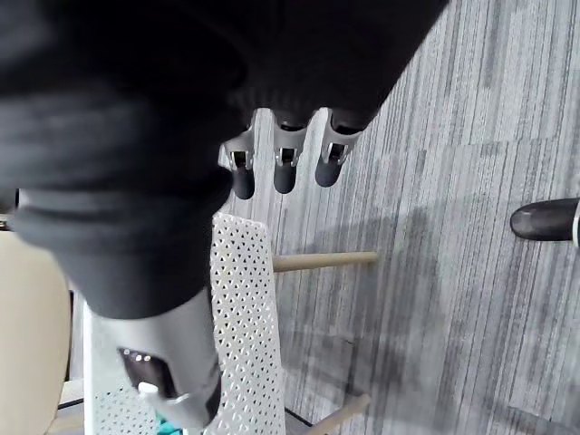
* **the spot at pixel (244, 300) distance from viewpoint:** 352 millimetres.
* **the spot at pixel (563, 91) depth:** 449 millimetres.
* **line length the spot at pixel (525, 55) to the spot at pixel (563, 91):** 96 millimetres.
* **measured distance the spot at pixel (505, 151) to the spot at pixel (357, 153):** 307 millimetres.
* **the spot at pixel (262, 274) range from camera:** 378 millimetres.
* **distance from camera to the spot at pixel (525, 55):** 484 millimetres.
